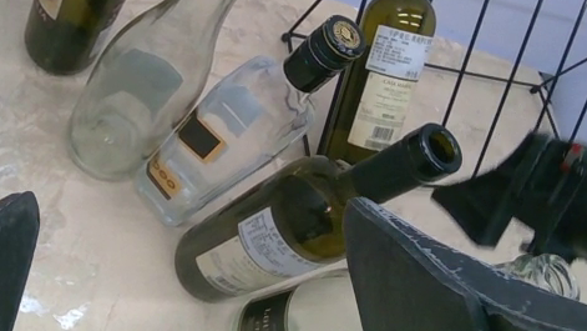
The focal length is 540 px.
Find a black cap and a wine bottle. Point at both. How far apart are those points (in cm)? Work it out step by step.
Black cap: pixel (332, 48), depth ≈ 31.3 cm
Wine bottle: pixel (375, 85), depth ≈ 54.4 cm
Difference in the image plane ≈ 9.5 cm
Depth difference = 54.4 - 31.3 = 23.1 cm
Total distance = sqrt(difference in the image plane^2 + depth difference^2) = sqrt(9.5^2 + 23.1^2) = 25.0 cm
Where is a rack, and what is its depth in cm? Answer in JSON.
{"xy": [581, 63], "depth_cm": 94.3}
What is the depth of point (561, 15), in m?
0.84
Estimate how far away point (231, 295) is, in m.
0.46
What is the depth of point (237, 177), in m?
0.41
